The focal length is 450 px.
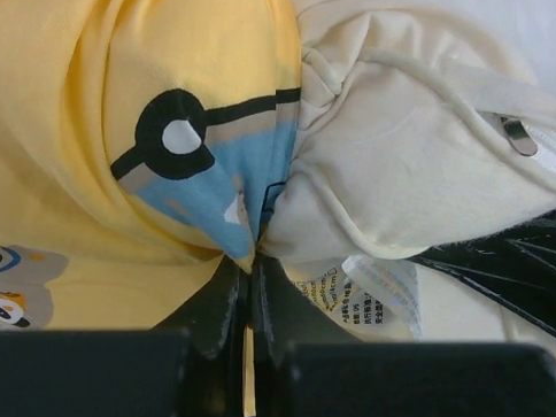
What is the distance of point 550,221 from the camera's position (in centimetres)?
12.6

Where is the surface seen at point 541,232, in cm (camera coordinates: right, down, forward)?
(7.3, 0.7, 12.8)

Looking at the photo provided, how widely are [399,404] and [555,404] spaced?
11mm

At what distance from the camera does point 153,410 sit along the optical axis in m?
0.03

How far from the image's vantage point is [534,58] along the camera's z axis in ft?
1.45

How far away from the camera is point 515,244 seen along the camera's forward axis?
139mm

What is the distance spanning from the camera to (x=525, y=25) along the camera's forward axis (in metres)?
0.43

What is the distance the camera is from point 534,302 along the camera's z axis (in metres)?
0.15

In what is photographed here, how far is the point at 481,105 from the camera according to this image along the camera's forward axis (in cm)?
10.1

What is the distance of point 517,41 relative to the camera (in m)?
0.44

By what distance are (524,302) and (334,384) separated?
14.0 centimetres

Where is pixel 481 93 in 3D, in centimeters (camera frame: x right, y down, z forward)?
(4.5, -2.5, 10.0)

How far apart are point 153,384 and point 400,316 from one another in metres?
0.12

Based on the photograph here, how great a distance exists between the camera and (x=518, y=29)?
434 millimetres

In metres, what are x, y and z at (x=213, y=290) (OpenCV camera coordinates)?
(-0.015, 0.019, 0.103)
